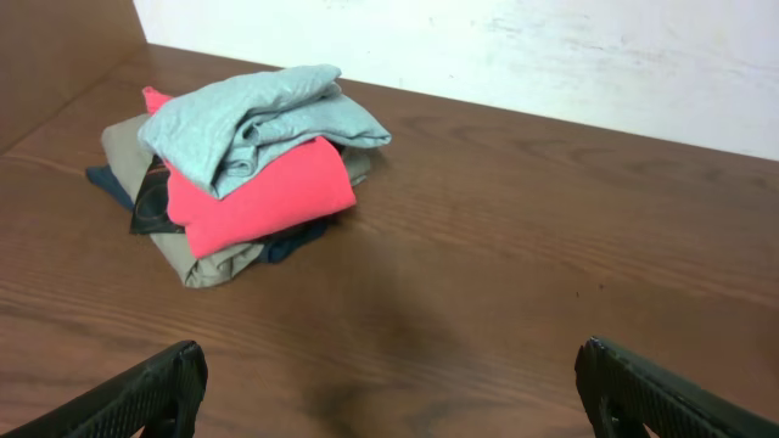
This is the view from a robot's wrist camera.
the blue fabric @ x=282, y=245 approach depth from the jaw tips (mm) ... 321
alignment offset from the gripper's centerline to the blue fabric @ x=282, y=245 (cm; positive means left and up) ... 12.6, -15.3
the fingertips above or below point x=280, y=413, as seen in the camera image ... above
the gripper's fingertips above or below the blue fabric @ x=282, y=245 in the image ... below
